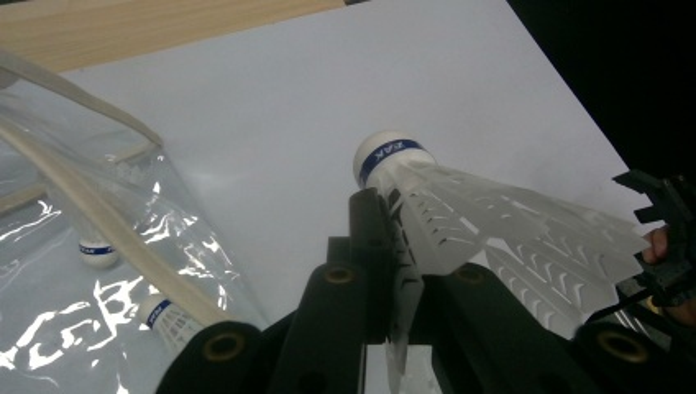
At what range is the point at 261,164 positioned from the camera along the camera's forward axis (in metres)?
0.357

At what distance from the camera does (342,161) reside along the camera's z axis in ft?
1.275

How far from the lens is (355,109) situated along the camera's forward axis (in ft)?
1.364

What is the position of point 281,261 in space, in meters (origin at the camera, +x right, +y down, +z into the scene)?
(-0.061, 0.062, 0.334)

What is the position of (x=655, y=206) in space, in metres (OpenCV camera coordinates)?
(0.339, 0.011, 0.387)

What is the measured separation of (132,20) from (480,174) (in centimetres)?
43.5

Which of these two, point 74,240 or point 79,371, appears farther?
point 74,240

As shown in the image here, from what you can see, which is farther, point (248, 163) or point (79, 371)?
point (248, 163)

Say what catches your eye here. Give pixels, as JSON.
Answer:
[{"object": "white shuttlecock", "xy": [458, 214]}]

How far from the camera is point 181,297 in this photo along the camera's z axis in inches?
4.73

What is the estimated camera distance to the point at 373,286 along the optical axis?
81 mm

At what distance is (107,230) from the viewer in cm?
12.0

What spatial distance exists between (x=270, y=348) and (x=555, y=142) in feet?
1.846

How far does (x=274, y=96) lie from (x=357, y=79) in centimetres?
10.6

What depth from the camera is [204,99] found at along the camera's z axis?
358 mm

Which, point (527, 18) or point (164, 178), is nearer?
point (164, 178)

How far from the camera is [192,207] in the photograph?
322 millimetres

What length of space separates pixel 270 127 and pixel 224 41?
111 millimetres
